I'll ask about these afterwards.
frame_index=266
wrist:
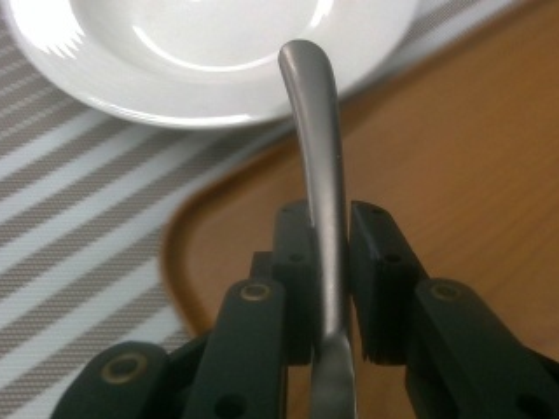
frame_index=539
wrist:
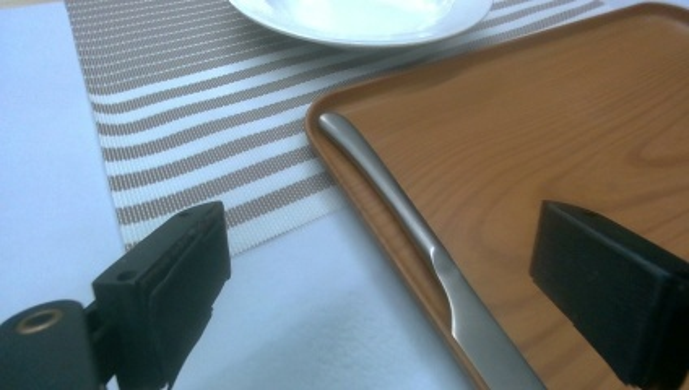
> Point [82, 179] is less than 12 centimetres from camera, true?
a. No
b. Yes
a. No
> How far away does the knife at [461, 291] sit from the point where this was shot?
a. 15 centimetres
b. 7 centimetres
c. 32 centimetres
a. 15 centimetres
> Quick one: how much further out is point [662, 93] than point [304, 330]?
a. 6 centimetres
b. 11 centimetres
b. 11 centimetres
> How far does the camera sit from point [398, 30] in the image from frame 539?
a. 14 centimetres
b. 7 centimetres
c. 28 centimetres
c. 28 centimetres
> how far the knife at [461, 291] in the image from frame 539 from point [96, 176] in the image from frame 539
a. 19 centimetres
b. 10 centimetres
a. 19 centimetres
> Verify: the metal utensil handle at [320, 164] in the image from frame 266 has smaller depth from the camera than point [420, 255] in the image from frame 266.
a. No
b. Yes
b. Yes
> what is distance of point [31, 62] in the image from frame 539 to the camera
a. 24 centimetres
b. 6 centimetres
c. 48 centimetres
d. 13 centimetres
a. 24 centimetres
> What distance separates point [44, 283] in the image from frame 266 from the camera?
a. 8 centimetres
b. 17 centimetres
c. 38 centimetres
b. 17 centimetres
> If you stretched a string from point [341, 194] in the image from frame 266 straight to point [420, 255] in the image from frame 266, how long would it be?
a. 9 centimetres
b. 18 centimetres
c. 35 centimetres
a. 9 centimetres
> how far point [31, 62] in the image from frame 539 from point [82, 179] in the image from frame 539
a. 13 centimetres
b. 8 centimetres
a. 13 centimetres
